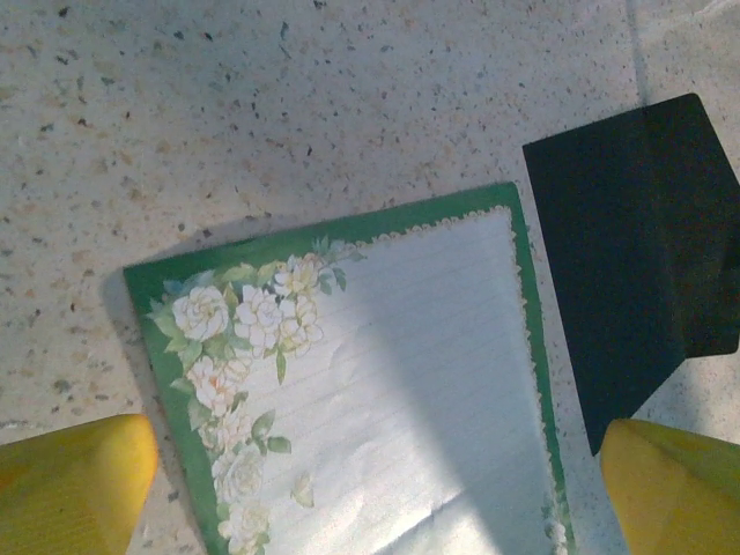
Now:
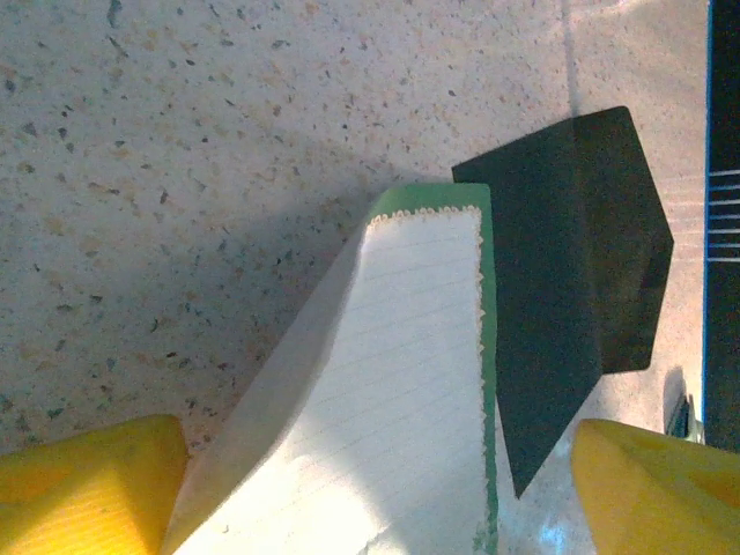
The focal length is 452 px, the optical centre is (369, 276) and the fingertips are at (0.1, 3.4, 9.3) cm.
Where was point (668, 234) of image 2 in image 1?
out of view
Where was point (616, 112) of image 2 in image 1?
[686, 100]
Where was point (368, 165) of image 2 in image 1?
[451, 139]
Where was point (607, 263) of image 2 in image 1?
[684, 244]
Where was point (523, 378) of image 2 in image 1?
[598, 348]
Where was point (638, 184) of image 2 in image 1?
[713, 166]
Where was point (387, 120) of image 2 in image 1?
[467, 105]
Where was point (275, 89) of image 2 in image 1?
[383, 80]
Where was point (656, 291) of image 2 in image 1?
[738, 273]
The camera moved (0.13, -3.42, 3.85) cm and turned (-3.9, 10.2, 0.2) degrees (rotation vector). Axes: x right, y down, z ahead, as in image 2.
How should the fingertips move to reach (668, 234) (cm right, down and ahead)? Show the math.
Match in image 1: out of view, so can't triangulate
Depth ≈ 27.0 cm
Right of the camera ≈ 18.1 cm
Down from the camera ≈ -2.6 cm
Offset = (right, down, depth) - fingertips = (18.1, -2.6, 27.0) - (0.1, 3.4, 9.3) = (18.0, -6.0, 17.7) cm
Between the fingers? no
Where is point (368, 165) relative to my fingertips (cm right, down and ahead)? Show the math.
Match in image 1: (451, 139)
Lens distortion: small
With the camera's turn undone = (451, 139) rotated by (3.9, -10.2, -0.2) degrees = (370, 107)
Shift in y = 107 - 165 = -58 px
Pixels from centre = 107 - 276 = -169 px
Depth = (focal length × move down - pixels from centre × move ahead) / shift = (452 × (-3.42) - (-169) × 3.85) / (-58) = (-1545.84 - (-650.65)) / (-58) = -895.19 / (-58) = 15.4 cm
Right of the camera = (x - centre x) × depth / focal length = (368 - 369) × 15.4 / 452 = 0.0 cm
Down from the camera = (y - centre y) × depth / focal length = (165 - 276) × 15.4 / 452 = -3.8 cm
Offset = (right, down, depth) - fingertips = (0.0, -3.8, 15.4) - (0.1, 3.4, 9.3) = (-0.1, -7.2, 6.1) cm
Between the fingers? no
